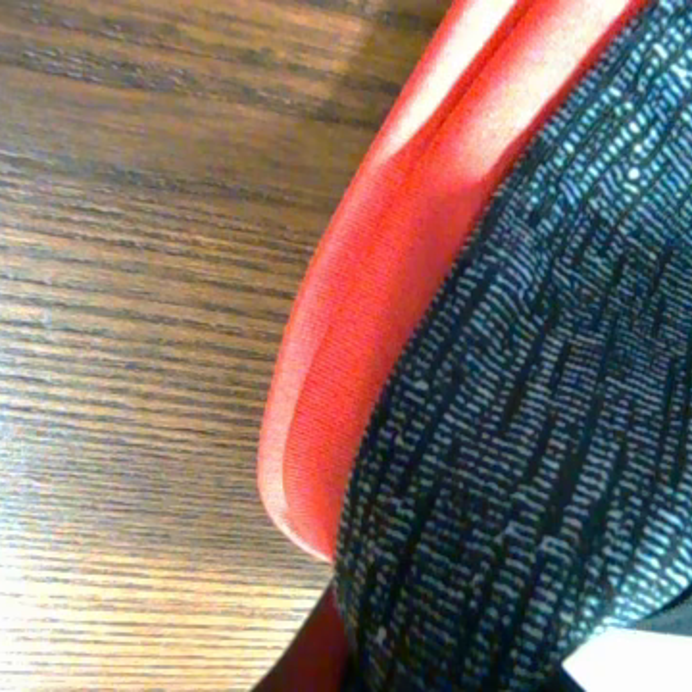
Lateral offset direction of the waistband located at x=577, y=385 relative to the TCP: left or right?
[A] right
[B] left
Answer: A
